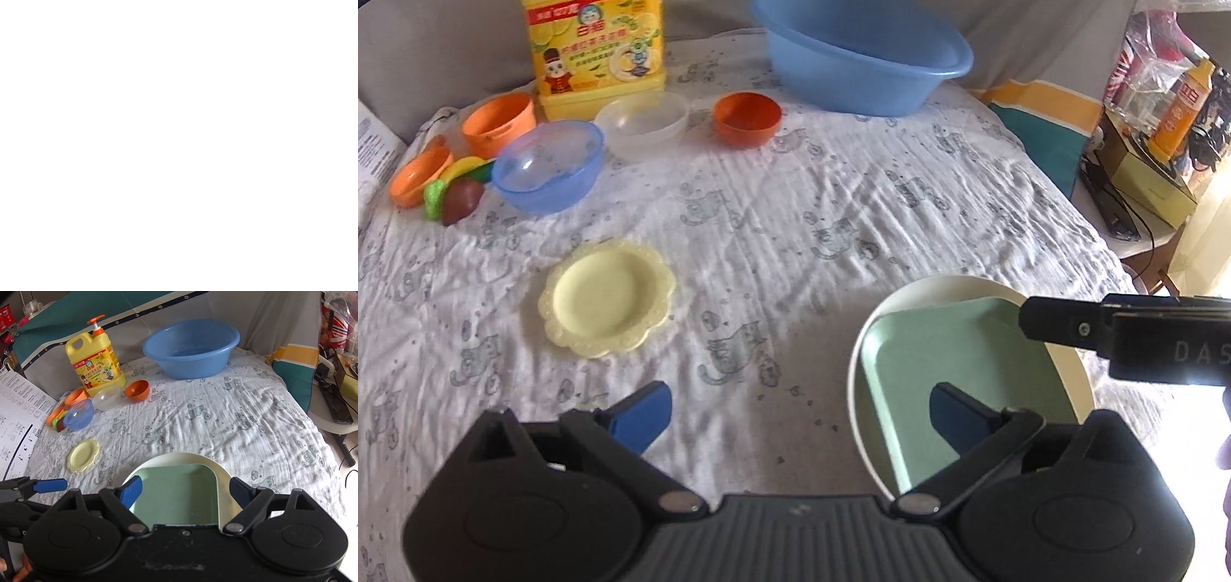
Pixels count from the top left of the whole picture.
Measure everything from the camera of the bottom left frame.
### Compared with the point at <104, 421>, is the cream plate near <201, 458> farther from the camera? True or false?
false

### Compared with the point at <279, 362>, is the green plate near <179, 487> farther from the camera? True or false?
false

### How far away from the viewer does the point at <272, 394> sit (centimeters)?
33.9

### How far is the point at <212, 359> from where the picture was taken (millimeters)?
358

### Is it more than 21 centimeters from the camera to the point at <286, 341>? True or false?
true

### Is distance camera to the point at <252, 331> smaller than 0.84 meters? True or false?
true

